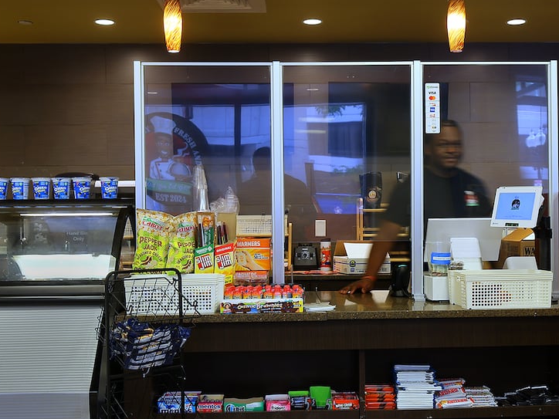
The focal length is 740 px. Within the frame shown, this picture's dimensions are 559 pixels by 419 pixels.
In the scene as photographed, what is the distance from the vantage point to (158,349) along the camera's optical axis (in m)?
2.85

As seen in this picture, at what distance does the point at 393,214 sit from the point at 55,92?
4.20 meters

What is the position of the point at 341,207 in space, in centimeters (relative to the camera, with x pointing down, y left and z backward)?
(-2, -52, -608)

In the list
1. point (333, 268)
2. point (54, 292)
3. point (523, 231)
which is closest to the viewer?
point (54, 292)

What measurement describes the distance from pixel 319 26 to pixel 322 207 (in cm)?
165

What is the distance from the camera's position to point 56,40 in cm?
710

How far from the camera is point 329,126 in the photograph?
244 inches

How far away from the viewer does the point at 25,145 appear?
7175 millimetres

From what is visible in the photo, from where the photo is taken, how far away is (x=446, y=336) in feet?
10.6

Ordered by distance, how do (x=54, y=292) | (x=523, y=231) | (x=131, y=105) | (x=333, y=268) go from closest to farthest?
(x=54, y=292) < (x=523, y=231) < (x=333, y=268) < (x=131, y=105)

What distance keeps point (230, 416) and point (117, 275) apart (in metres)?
0.80

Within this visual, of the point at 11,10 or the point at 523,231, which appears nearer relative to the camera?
the point at 523,231

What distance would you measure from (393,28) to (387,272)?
2337mm

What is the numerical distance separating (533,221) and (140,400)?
2.05 m

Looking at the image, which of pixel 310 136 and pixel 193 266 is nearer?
pixel 193 266

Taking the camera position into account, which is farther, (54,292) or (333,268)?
(333,268)

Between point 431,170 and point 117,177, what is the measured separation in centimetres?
377

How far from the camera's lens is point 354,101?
6314 millimetres

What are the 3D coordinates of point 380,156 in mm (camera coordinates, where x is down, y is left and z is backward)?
(-455, -870, -6294)

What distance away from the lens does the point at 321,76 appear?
6.81m

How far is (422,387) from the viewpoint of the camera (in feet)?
10.8

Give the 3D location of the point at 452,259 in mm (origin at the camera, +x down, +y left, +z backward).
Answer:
(259, -890, -3724)

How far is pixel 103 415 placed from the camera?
287 centimetres
